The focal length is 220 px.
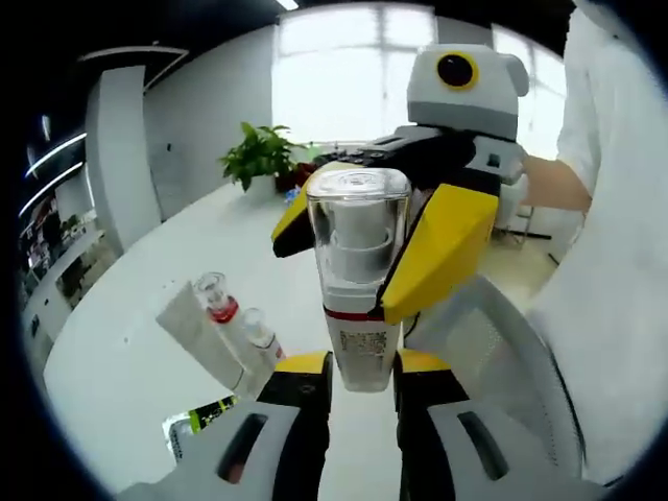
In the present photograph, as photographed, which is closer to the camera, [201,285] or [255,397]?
[201,285]

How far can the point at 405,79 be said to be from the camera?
161.3cm

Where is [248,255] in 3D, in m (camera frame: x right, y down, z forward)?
(-0.294, -0.006, 0.561)

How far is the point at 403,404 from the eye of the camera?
6.4cm

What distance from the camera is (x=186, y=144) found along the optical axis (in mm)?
1918

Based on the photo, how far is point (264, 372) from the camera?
0.286m

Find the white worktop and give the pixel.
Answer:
[136, 366]

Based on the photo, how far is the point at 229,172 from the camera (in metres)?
0.829

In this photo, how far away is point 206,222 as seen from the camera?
779 millimetres

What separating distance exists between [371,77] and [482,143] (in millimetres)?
2285

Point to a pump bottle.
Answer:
[357,282]

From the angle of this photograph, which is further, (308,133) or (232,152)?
(308,133)

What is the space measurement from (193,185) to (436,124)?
3.163 meters

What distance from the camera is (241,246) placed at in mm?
601

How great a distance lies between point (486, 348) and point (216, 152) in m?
2.901

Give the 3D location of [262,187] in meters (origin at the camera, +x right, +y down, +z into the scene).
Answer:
(-0.421, -0.317, 0.906)

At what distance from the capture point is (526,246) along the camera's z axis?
209.0cm

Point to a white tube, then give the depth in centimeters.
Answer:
[194, 334], 17.4 centimeters

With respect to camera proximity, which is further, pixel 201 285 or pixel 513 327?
pixel 201 285

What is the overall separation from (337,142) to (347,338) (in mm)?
2274
